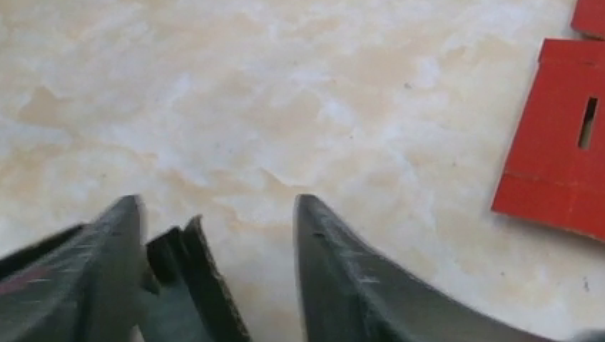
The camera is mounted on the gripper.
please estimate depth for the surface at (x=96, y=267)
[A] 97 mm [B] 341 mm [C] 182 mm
[A]
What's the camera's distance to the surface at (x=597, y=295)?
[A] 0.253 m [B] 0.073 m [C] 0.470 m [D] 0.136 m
[A]
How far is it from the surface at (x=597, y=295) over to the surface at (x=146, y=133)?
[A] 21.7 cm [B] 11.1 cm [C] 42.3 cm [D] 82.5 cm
[A]
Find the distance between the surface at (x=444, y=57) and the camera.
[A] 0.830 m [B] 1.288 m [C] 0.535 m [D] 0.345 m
[D]
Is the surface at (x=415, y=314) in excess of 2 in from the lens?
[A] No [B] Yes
[B]
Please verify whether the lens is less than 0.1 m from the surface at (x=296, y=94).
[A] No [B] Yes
[A]
